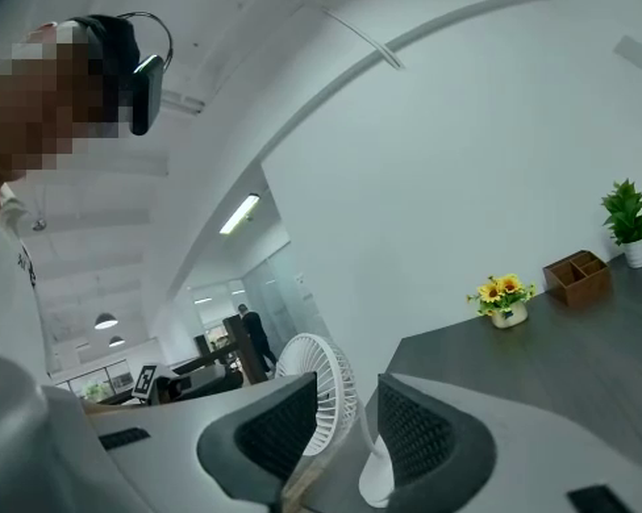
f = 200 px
which of the point at (319, 138) and the point at (522, 291) does the camera see from farther away

the point at (319, 138)

which one is more distant the point at (304, 229) or the point at (513, 307)

the point at (304, 229)

how far past the sunflower pot at (503, 299) is the point at (333, 137), depth-wise
No need to be exact.

54 centimetres

